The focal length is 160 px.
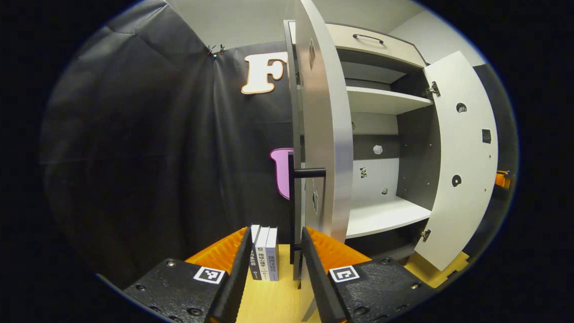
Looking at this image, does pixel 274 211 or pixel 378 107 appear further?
pixel 274 211

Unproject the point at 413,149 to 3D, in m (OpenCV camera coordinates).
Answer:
(0.545, -0.054, 0.530)

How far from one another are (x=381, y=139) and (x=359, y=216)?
0.397 metres

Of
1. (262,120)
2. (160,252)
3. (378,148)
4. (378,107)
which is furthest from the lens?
(262,120)

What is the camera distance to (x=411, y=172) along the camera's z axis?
550 mm

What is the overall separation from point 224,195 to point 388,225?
30.33 inches

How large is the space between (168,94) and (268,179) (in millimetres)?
628

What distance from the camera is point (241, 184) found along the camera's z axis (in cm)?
80.5

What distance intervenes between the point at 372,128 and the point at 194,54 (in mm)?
916

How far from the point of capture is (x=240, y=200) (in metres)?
0.812

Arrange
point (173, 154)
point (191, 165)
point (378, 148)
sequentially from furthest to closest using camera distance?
point (378, 148), point (191, 165), point (173, 154)

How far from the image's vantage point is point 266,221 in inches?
32.66

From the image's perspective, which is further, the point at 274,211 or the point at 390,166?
the point at 274,211

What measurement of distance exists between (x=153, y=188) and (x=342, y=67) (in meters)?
0.800

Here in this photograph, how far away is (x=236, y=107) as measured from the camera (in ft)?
2.503

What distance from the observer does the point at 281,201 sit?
817 mm

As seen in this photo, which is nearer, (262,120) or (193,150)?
(193,150)

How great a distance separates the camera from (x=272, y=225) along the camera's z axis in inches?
32.77

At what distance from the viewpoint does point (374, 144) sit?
648mm

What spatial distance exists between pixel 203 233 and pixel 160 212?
0.979 ft

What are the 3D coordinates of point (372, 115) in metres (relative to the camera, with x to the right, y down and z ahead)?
(0.392, -0.231, 0.631)

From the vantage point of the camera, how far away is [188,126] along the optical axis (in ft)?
1.787

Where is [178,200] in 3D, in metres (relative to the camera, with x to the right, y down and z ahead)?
(-0.379, 0.159, 0.461)
